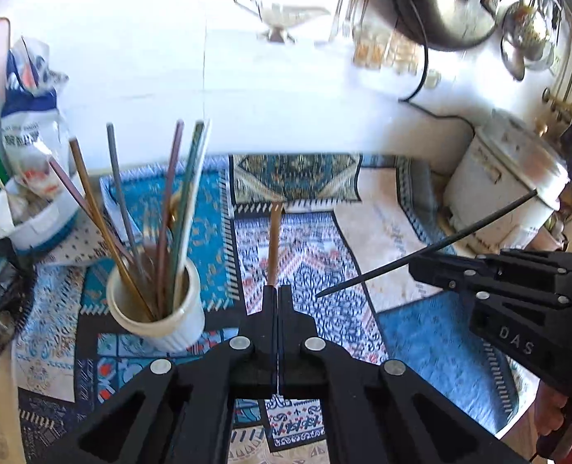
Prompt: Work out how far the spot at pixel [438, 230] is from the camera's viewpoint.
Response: 46.3cm

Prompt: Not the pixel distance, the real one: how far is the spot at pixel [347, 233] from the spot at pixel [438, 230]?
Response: 22.4cm

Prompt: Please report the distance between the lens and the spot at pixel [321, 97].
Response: 35.9cm

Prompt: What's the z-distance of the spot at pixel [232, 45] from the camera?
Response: 27.2cm

